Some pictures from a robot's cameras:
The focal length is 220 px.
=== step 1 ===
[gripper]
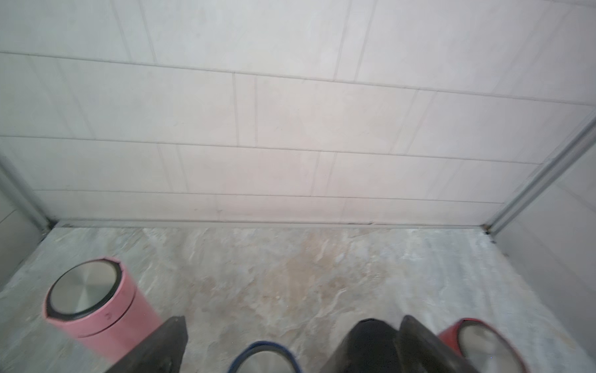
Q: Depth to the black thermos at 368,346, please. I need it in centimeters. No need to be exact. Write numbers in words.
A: Nineteen centimetres
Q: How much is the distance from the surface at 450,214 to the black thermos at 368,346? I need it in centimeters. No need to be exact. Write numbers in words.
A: Fifty-five centimetres
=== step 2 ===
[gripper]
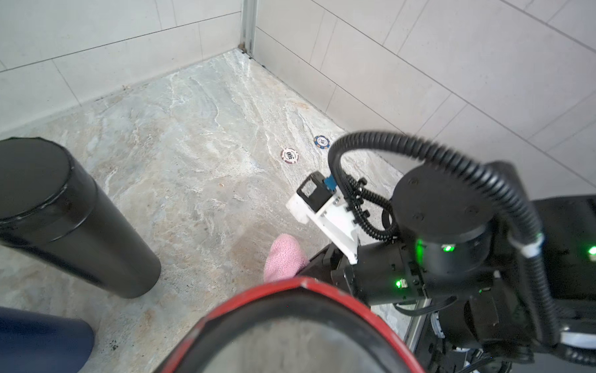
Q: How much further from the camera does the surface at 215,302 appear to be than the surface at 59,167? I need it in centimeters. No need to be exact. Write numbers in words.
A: Seventeen centimetres
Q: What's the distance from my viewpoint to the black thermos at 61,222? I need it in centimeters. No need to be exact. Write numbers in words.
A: Fourteen centimetres
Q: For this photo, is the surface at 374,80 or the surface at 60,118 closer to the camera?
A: The surface at 60,118
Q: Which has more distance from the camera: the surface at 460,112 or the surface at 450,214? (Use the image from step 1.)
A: The surface at 450,214
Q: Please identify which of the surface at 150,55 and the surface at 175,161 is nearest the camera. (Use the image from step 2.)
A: The surface at 175,161
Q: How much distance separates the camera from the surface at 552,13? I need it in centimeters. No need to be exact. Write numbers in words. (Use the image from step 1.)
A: Thirty-five centimetres
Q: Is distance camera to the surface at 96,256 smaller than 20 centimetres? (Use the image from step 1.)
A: No
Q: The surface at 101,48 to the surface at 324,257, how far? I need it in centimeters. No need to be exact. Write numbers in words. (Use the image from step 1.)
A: Fifty-three centimetres
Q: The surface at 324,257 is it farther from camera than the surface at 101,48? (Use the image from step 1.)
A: Yes
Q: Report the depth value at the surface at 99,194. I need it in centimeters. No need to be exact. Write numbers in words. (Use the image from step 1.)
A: Forty-nine centimetres
